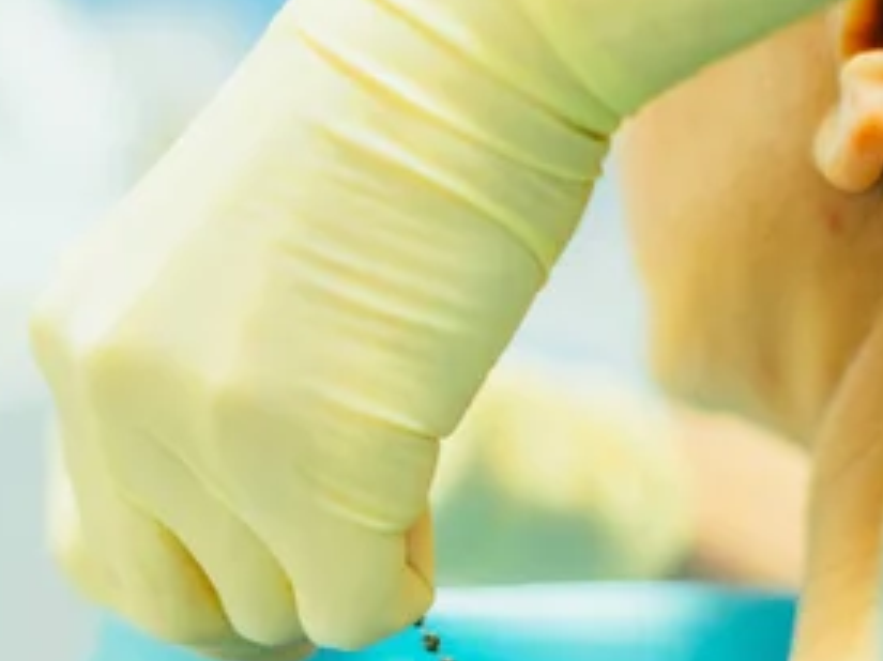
- the yellow latex glove located at (563, 482) z-depth: 77.6 centimetres
